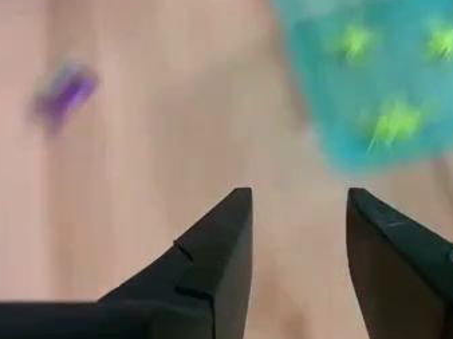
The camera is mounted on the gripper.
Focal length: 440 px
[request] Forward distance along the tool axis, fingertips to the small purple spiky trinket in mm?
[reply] Still 169 mm.
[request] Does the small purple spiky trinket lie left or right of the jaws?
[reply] Left, I think.
